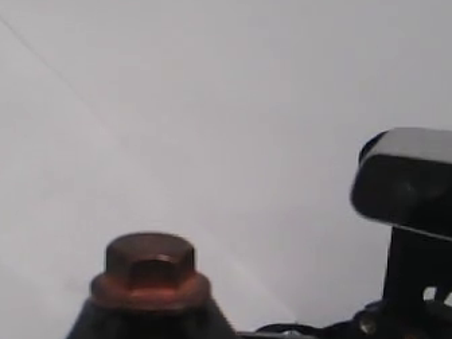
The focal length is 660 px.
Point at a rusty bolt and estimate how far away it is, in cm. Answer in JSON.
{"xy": [149, 275], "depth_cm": 10.7}
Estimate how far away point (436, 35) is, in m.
0.556
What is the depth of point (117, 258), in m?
0.111
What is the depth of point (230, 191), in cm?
67.9
